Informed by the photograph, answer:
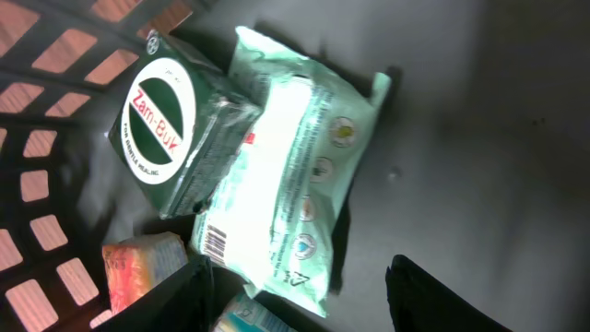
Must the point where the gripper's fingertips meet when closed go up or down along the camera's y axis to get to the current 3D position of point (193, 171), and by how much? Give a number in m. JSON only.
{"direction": "up", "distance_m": 0.031}

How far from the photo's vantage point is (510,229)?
0.14 m

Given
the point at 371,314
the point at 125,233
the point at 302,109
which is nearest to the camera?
the point at 302,109

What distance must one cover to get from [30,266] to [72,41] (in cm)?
11.7

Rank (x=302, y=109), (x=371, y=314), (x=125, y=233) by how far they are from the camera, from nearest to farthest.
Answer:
(x=302, y=109)
(x=371, y=314)
(x=125, y=233)

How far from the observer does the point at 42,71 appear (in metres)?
0.12

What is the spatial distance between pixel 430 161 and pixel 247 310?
121mm

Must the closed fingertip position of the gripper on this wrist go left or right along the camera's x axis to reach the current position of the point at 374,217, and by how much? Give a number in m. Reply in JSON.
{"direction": "right", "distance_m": 0.040}

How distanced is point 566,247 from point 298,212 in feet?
0.40

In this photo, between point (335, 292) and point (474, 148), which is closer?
point (474, 148)

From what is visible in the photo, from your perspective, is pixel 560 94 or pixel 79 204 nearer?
pixel 560 94

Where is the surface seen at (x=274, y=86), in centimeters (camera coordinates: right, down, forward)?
(-1.0, -3.5, 12.9)

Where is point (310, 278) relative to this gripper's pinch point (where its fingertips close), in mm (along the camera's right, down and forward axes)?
(7, 20, 47)

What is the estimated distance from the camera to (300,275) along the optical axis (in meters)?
0.14

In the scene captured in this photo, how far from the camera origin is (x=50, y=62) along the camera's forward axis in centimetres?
12.3

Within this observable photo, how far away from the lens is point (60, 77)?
13.3 centimetres

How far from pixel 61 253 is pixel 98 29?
126 mm

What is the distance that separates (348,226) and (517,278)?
0.266 feet

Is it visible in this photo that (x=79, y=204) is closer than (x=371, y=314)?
No

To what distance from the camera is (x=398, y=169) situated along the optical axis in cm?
14.3

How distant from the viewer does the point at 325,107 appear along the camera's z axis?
12.4 centimetres

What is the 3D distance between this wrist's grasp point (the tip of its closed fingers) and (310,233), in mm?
42

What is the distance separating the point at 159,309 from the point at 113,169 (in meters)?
0.14

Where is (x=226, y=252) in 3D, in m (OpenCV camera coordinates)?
(-0.035, 0.042, 0.148)

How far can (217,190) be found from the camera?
14.4cm

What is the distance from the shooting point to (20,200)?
15.9 cm

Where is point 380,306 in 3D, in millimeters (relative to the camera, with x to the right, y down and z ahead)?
(43, 72, 154)
